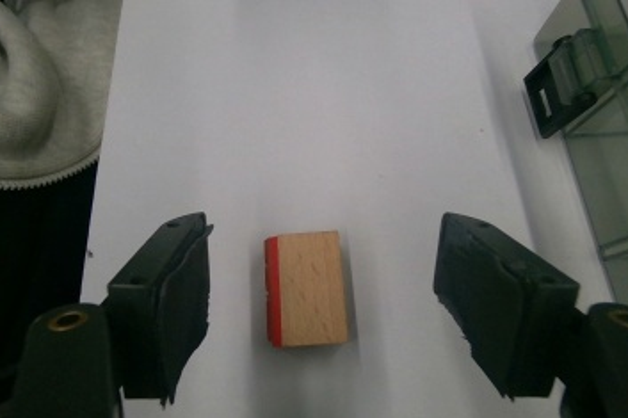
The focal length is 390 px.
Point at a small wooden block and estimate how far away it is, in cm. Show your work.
Location: (303, 255)
Edges: (301, 233), (308, 343)
Span in pixels = √((308 − 301)² + (343 − 233)²) = 110 px
Actual span ≈ 3.4 cm
Depth = focal length × actual span ÷ span in pixels = 390 × 3.4 ÷ 110 = 12.1 cm
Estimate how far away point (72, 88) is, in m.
0.26
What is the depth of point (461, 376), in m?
0.12
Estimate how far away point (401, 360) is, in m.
0.13
